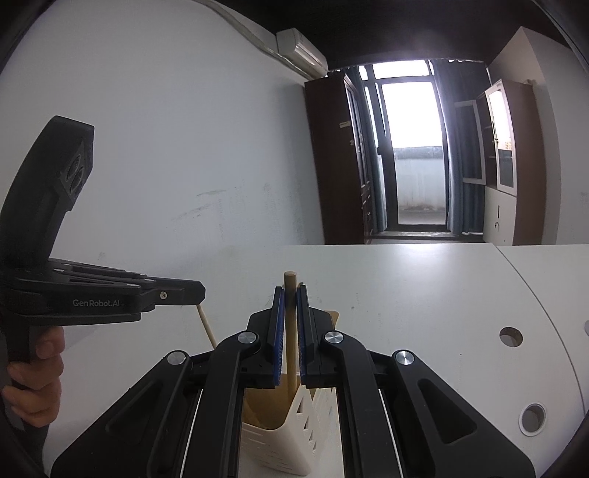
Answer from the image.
Is the spot at (465, 275) nearer than 900 mm to the camera or not? Return JSON.
Answer: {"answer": true}
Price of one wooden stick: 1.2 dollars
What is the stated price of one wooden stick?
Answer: The stated price of one wooden stick is 1.2 dollars.
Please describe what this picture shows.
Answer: A gripper's jaws are positioned around a wooden stick at a pale slotted container on a table, while a hand-held device is visible on the left and a window and cabinets stand in the background.
For this photo, is the thicker wooden stick at (290, 331) or the spot at (371, 337) closer to the camera? Return JSON.
Answer: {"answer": "thicker wooden stick at (290, 331)"}
Check whether the distance from the camera to the spot at (327, 231) exceeds 1000 mm. Return JSON.
Answer: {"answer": true}
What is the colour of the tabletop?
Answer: White
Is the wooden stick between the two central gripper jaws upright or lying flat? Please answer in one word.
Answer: Upright
